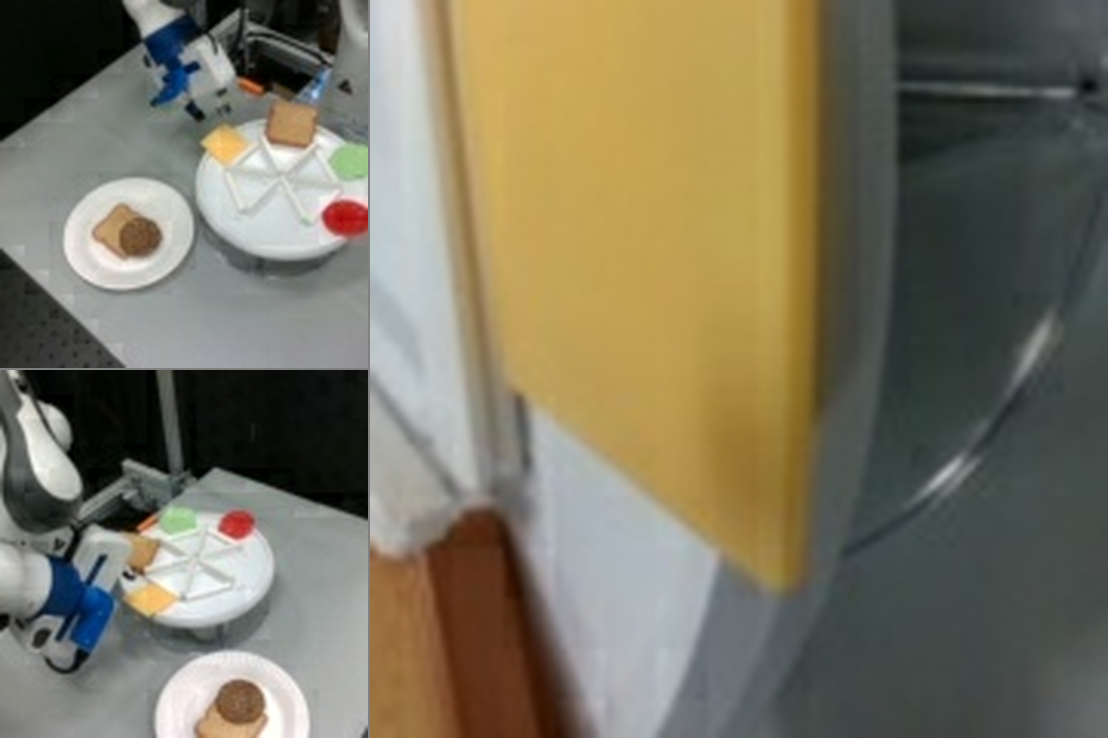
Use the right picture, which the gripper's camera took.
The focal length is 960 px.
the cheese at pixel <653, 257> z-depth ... 0.090 m.
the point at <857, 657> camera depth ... 0.230 m.
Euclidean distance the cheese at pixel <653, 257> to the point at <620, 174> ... 0.009 m.
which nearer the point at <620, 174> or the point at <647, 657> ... The point at <620, 174>.
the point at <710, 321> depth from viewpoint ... 0.084 m.
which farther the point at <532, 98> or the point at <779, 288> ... The point at <532, 98>.
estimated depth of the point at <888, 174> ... 0.093 m.
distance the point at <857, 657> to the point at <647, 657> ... 0.113 m.
